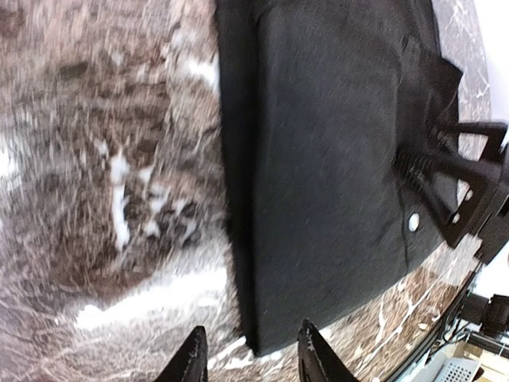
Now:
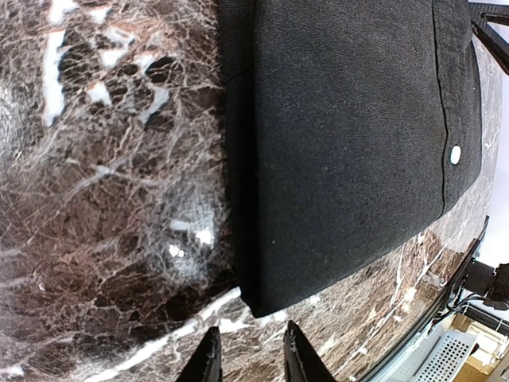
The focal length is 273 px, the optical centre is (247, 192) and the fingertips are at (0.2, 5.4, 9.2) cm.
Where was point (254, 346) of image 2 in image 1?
[257, 378]
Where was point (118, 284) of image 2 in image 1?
[164, 339]
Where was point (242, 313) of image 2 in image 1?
[247, 354]
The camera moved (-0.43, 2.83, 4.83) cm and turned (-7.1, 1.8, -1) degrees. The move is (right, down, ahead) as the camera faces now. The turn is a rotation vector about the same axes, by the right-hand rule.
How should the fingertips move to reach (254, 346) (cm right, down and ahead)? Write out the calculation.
Same point in image 1: (257, 378)
Lens distortion: too large to triangulate
Estimated depth ~ 12.6 cm
Right of the camera ~ 0.4 cm
Down from the camera ~ 8.0 cm
Offset = (right, down, depth) - fingertips = (0.4, 8.0, 12.6) - (0.2, 5.4, 9.2) = (0.2, 2.6, 3.4) cm
Would the fingertips close on that exact spot? no
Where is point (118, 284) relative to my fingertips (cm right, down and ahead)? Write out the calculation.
Same point in image 1: (164, 339)
Lens distortion: large, but it mostly cancels out here
Without the rotation = (164, 339) rotated by (7.1, -1.8, 1) degrees = (157, 298)
Parallax in x = 157 - 118 = 39 px
Pixels from centre = 157 - 247 = -90 px
Depth = (focal length * move right - pixels from centre * move ahead) / parallax = (273 * (-0.43) - (-90) * 4.83) / 39 = (-117.39 - (-434.7)) / 39 = 317.31 / 39 = 8.1 cm
Right of the camera ~ -4.3 cm
Down from the camera ~ 3.1 cm
Offset = (right, down, depth) - fingertips = (-4.3, 3.1, 8.1) - (0.2, 5.4, 9.2) = (-4.5, -2.3, -1.1) cm
Would the fingertips close on that exact spot? no
